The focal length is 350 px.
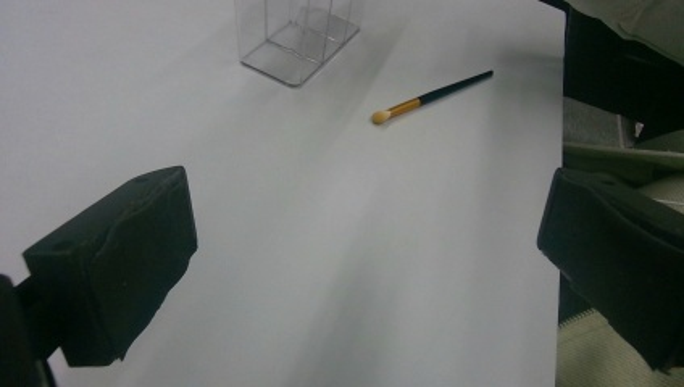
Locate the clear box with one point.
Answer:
[297, 37]

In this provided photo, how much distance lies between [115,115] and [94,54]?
0.073 meters

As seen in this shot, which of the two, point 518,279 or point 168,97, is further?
point 168,97

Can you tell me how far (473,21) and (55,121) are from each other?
414mm

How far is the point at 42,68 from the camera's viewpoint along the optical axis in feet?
0.832

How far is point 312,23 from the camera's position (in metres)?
0.290

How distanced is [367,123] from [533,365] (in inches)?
7.50

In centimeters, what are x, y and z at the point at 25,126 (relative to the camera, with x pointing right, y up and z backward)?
(-20.3, 4.3, -22.3)

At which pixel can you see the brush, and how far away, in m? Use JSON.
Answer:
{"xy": [433, 95], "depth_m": 0.301}

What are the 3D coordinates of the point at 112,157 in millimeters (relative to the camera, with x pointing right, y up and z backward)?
(-145, 23, -219)

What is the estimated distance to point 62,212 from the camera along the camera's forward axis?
19.3cm

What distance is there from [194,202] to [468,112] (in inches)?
9.14

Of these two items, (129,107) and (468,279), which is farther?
(129,107)

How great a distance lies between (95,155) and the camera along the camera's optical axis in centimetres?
21.8

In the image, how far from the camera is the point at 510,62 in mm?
366

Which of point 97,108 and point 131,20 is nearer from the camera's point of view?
point 97,108

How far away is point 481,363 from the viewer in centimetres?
18.2

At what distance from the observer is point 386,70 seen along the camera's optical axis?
32.0 cm

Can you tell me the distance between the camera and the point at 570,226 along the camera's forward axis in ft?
0.237
